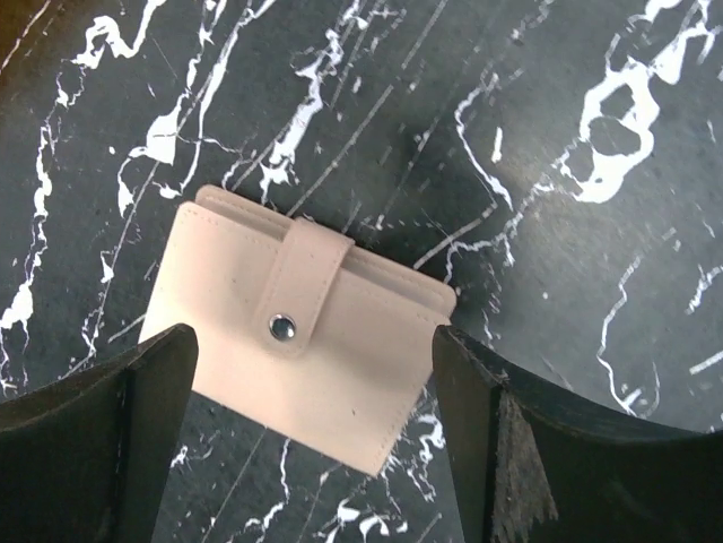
Question: Confirm or deny: the card holder at x=313, y=317 is wider than 2 inches. True or false?
Answer: true

